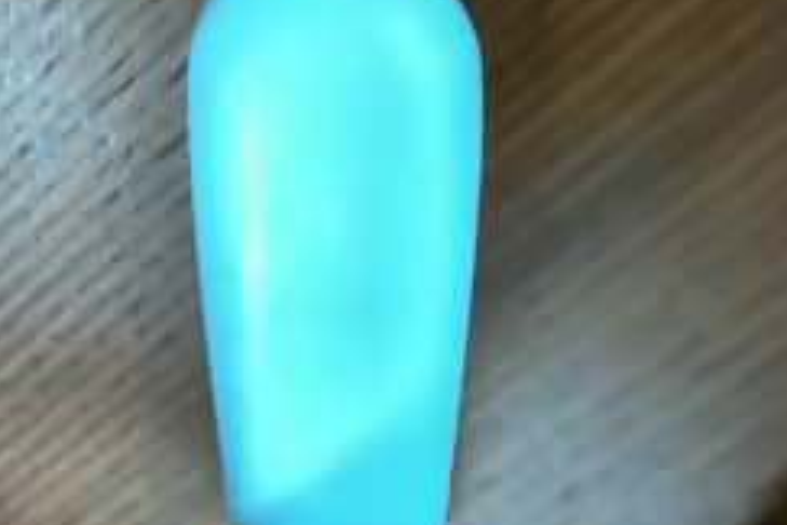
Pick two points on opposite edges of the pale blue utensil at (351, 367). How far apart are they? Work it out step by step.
Real size ≈ 1.9 cm
Endpoints: (212, 367), (461, 367)
Apparent size = 461 - 212 = 249 px
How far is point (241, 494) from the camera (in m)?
0.08
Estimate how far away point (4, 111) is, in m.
0.09
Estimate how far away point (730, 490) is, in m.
0.10
